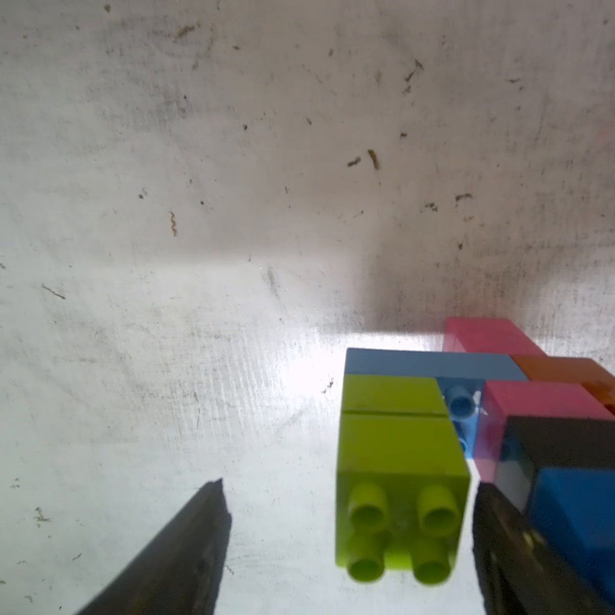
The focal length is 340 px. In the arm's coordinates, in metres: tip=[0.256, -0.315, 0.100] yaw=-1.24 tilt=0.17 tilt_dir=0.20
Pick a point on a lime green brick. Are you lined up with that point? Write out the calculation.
Lime green brick: pixel (401, 483)
Going straight down, the gripper lands at: (350, 500)
Offset right in the image ≈ 0.011 m
Offset up in the image ≈ 0.017 m
Image right, in the arm's axes = (cos(yaw), sin(yaw)) = (cos(-1.24), sin(-1.24)) = (0.325, -0.946)
Image up, in the arm's axes = (-sin(yaw), cos(yaw)) = (0.946, 0.325)
Move = offset right × image right + offset up × image up = 0.011 × (0.325, -0.946) + 0.017 × (0.946, 0.325) = (0.020, -0.005) m
Goal = tip + move = (0.256, -0.315) + (0.020, -0.005) = (0.276, -0.320) m
Length of the move = √(0.020² + (-0.005)²) = 0.021 m
Lined up (within 0.02 m)? 0.021 ≥ 0.02, so no
